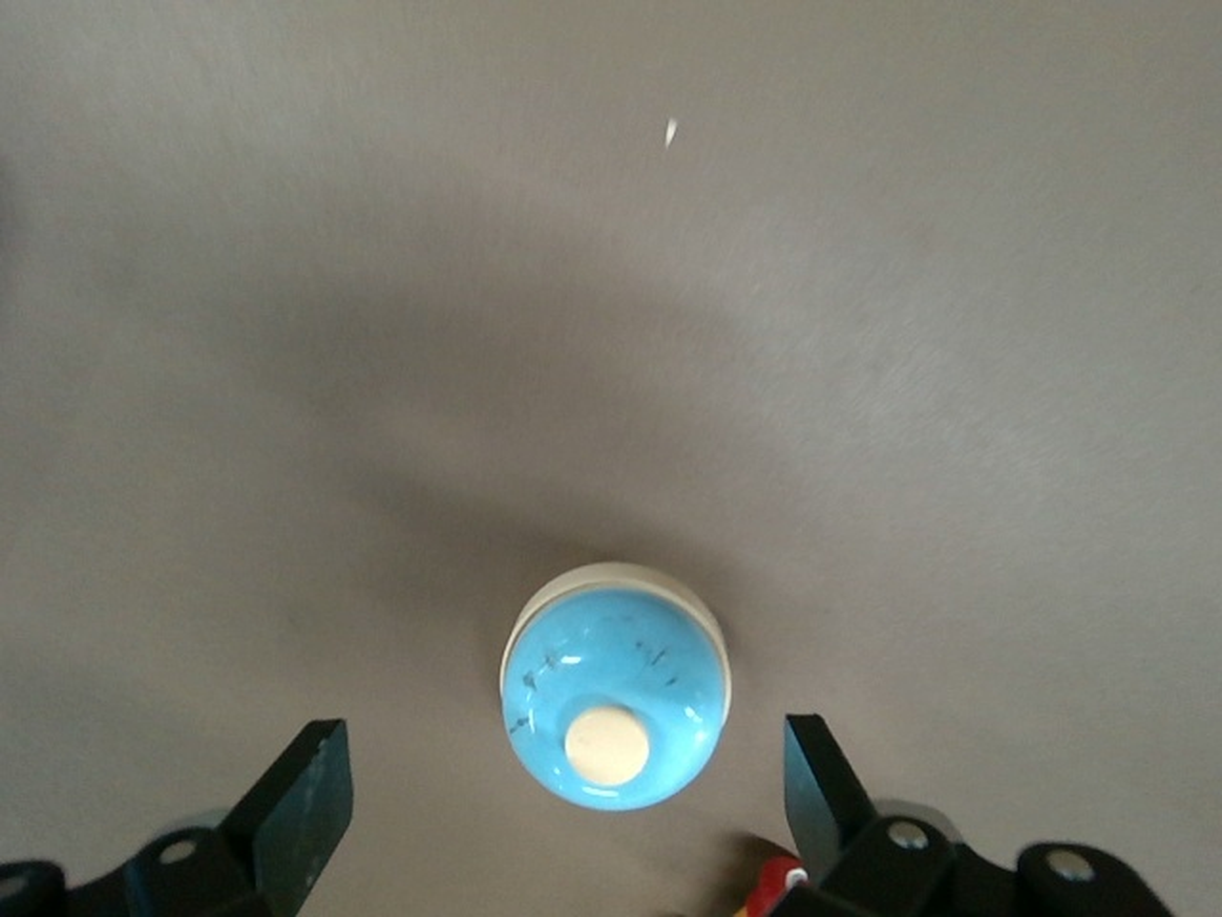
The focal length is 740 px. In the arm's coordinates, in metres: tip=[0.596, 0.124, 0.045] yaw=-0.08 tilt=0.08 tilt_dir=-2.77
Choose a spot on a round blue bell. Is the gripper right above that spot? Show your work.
Round blue bell: at (615, 686)
Spot straight below the gripper: (571, 713)
Offset right in the image ≈ 0.011 m
Offset up in the image ≈ 0.006 m
Image right, in the arm's axes = (cos(yaw), sin(yaw)) = (cos(-0.08), sin(-0.08)) = (0.997, -0.080)
Image up, in the arm's axes = (-sin(yaw), cos(yaw)) = (0.080, 0.997)
Move = offset right × image right + offset up × image up = 0.011 × (0.997, -0.080) + 0.006 × (0.080, 0.997) = (0.011, 0.005) m
New position = tip + move = (0.596, 0.124) + (0.011, 0.005) = (0.607, 0.129) m
Distance to move = √(0.011² + 0.005²) = 0.012 m
Lined up (within 0.02 m)? 0.012 < 0.02, so yes
